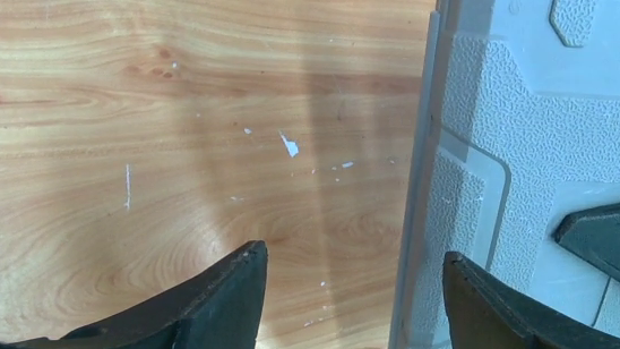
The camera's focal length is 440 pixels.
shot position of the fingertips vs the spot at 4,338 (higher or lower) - higher
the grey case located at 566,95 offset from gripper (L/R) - 66 mm right
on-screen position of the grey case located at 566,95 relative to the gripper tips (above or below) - above
